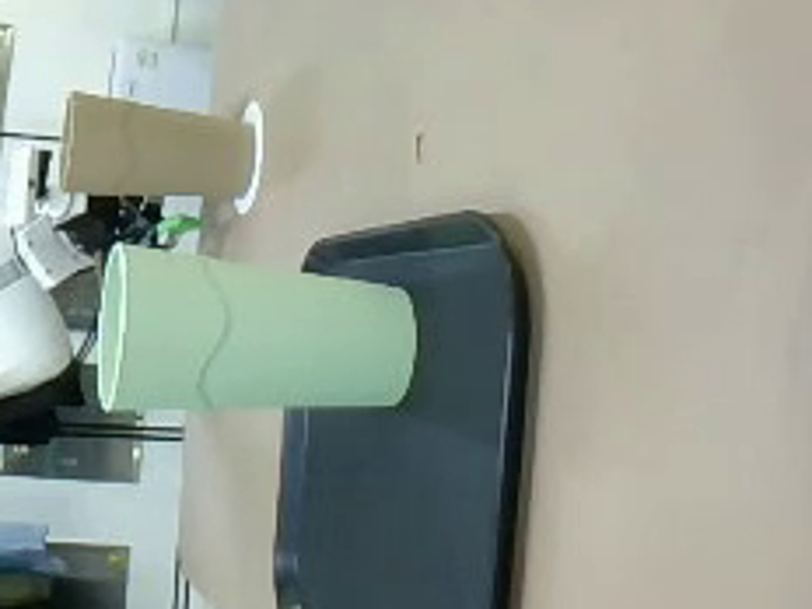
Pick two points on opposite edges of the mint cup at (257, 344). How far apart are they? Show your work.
Physical size ~ 7.0 cm
Edges: (257, 271), (257, 407)
Size in pixels = 407 - 271 = 136 px
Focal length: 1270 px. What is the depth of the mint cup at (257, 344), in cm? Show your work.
Distance = focal length * physical size / size in pixels = 1270 * 7.0 / 136 = 65.4 cm
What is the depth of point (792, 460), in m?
0.371
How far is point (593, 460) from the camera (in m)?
0.489
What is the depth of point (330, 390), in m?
0.659
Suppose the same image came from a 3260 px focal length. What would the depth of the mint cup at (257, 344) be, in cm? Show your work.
Distance = focal length * physical size / size in pixels = 3260 * 7.0 / 136 = 167.8 cm
